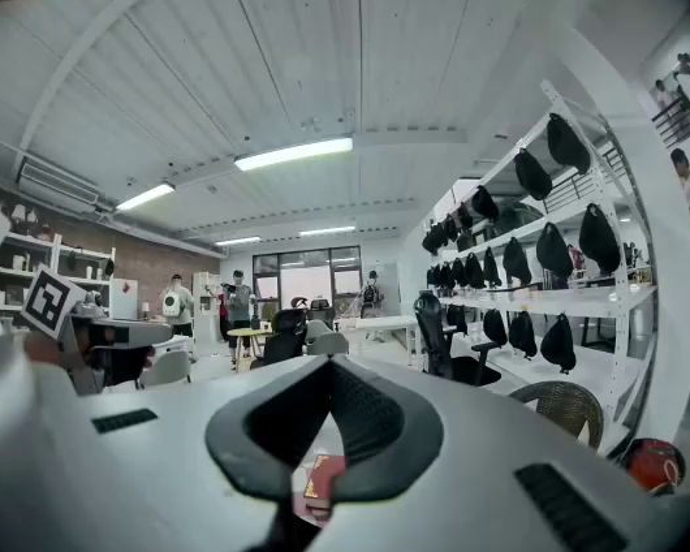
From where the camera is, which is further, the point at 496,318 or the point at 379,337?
the point at 379,337

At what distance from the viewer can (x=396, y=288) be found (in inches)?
179.06

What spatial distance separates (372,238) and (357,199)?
1.27m

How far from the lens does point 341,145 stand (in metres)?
1.56

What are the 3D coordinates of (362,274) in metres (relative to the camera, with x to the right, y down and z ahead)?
(0.407, -0.044, 4.526)

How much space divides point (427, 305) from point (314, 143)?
166.0cm

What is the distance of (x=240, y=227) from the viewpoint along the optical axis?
3788 mm

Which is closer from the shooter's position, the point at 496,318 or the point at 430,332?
the point at 496,318

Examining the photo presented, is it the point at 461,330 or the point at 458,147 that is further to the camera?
the point at 458,147

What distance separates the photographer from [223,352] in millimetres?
3580

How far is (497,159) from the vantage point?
447.8 centimetres

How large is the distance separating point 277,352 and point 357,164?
2402 millimetres

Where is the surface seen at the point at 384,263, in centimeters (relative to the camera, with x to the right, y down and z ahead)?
(92.7, -28.4, 453.2)

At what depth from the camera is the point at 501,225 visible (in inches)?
44.98

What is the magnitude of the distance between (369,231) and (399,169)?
6.603 feet

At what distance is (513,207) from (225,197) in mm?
3644

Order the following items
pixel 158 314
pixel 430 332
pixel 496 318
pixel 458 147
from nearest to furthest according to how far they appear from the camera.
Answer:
pixel 496 318 → pixel 430 332 → pixel 458 147 → pixel 158 314

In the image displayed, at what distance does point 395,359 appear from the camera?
3.04 meters

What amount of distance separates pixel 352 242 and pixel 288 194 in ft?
6.38

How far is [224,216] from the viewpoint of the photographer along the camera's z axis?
3460mm

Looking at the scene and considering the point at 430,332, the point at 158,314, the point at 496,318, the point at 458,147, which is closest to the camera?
the point at 496,318

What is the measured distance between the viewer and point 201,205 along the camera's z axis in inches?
111.08

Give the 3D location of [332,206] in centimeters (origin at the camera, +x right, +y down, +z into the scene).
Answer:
(-23.4, -134.8, 364.1)
